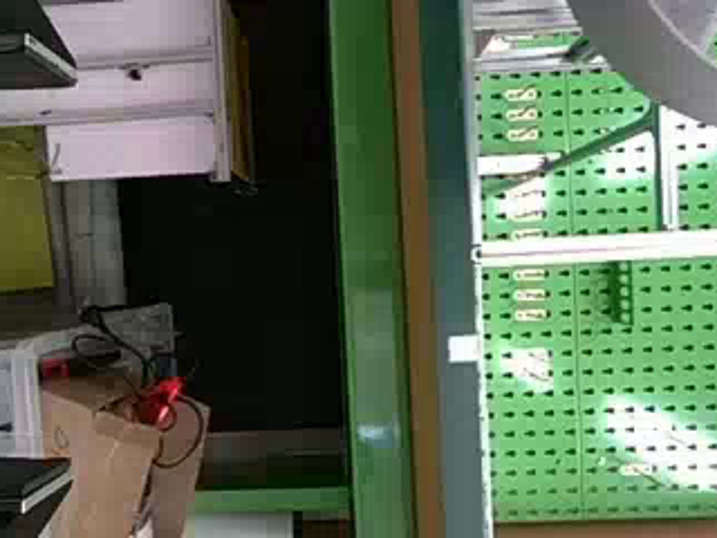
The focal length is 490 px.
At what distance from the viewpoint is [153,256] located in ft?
4.072

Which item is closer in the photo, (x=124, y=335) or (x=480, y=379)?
(x=480, y=379)

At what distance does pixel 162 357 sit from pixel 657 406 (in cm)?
124.4

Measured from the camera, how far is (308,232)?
50.06 inches

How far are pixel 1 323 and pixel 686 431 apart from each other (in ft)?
5.362

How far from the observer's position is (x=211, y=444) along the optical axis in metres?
1.278

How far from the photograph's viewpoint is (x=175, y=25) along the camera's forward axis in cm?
84.1

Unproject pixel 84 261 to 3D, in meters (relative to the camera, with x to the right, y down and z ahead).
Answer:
(-0.652, -0.019, 1.090)

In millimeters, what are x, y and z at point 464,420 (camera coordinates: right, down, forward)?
(76, 110, 358)

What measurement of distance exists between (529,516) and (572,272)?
63.0 centimetres

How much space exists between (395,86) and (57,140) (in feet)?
2.265

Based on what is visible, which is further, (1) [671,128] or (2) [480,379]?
(1) [671,128]

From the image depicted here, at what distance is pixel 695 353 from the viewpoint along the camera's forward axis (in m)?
1.284

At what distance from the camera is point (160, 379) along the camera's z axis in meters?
0.842

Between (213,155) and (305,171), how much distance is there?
0.430m

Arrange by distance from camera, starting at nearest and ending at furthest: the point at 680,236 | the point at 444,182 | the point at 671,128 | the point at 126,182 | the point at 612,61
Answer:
1. the point at 612,61
2. the point at 444,182
3. the point at 680,236
4. the point at 671,128
5. the point at 126,182

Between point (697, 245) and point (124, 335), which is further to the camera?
point (124, 335)

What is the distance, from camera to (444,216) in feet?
1.166

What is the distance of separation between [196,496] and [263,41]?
3.769 feet

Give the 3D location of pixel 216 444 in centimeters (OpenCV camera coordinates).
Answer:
(-38.8, 47.9, 127.9)

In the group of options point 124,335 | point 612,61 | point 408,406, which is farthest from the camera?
point 124,335

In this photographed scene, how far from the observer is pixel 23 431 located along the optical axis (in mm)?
601

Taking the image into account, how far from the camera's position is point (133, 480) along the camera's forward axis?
0.650m
